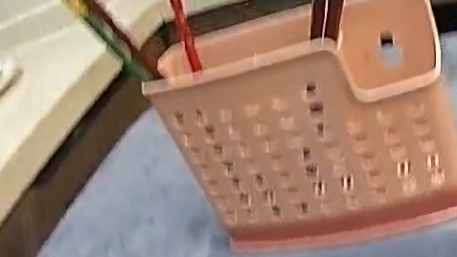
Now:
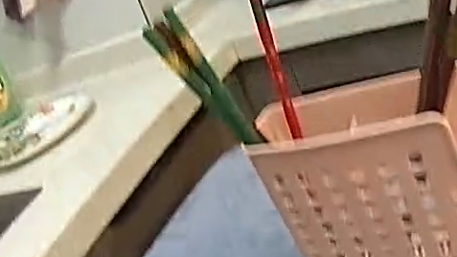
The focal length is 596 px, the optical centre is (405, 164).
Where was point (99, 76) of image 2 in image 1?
[27, 43]
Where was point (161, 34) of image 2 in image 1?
out of view
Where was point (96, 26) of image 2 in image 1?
out of view
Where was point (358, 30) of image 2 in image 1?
out of view
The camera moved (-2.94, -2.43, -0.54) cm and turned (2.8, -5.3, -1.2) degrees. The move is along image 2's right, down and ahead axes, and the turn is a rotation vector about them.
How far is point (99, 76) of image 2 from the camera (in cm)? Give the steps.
Match in image 1: (27, 43)
Lens distortion: too large to triangulate
Estimated depth: about 97.8 cm
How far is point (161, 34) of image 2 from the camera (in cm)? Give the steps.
Match in image 1: out of view, so can't triangulate
Estimated depth: about 33.4 cm
